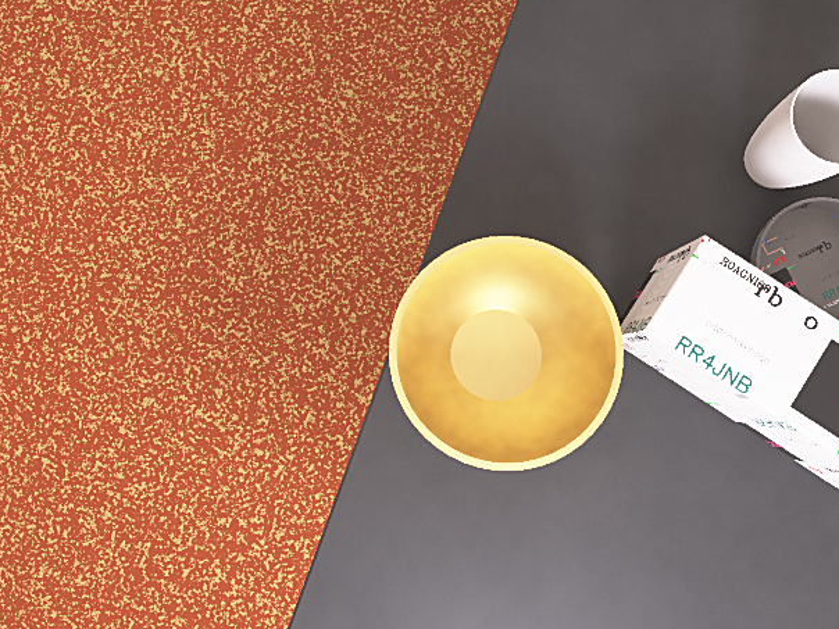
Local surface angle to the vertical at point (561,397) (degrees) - 39°
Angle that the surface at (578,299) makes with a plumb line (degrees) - 19°
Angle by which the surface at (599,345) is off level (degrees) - 74°
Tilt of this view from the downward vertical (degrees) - 5°
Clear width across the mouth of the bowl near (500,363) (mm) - 125 millimeters
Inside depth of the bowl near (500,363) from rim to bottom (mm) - 64 millimeters
